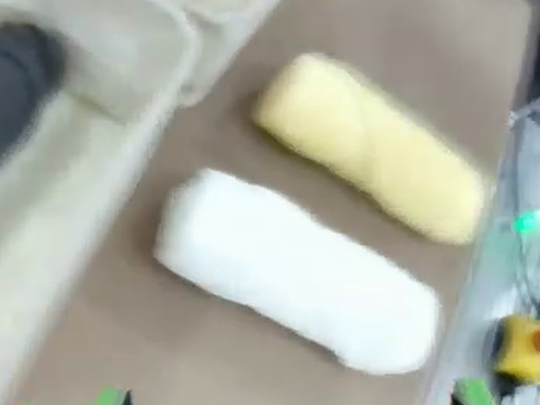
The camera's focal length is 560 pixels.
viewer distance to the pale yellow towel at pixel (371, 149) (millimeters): 463
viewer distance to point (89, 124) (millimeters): 425
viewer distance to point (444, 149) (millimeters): 487
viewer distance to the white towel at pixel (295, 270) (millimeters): 381
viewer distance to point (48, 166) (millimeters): 401
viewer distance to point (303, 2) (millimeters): 575
